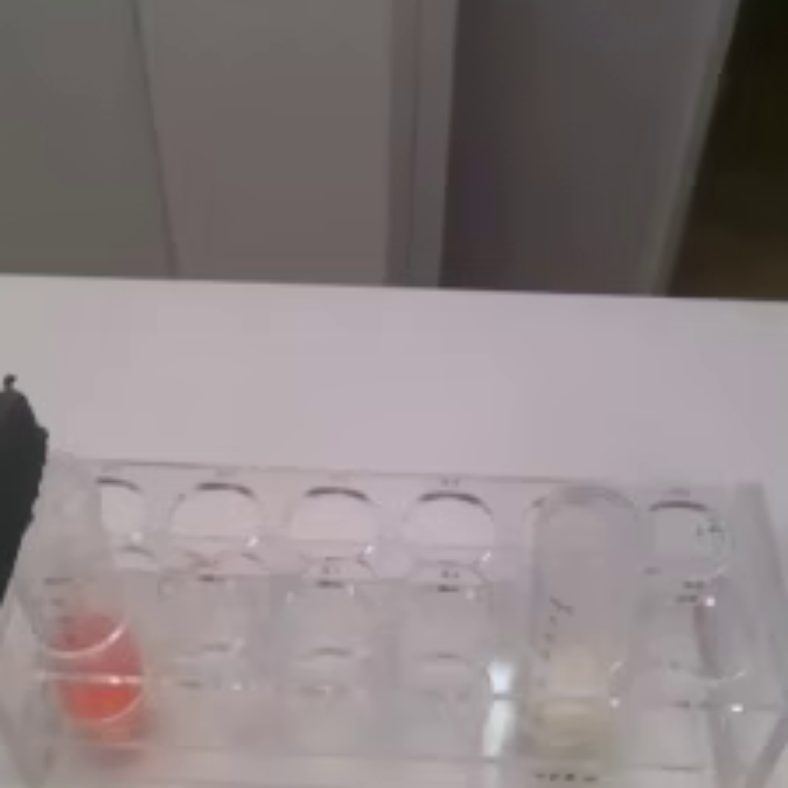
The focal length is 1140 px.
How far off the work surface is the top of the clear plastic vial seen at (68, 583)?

0.069 m

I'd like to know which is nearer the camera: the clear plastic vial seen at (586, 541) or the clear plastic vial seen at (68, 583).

the clear plastic vial seen at (586, 541)

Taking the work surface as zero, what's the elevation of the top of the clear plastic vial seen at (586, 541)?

0.114 m

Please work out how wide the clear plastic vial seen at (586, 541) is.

0.029 m

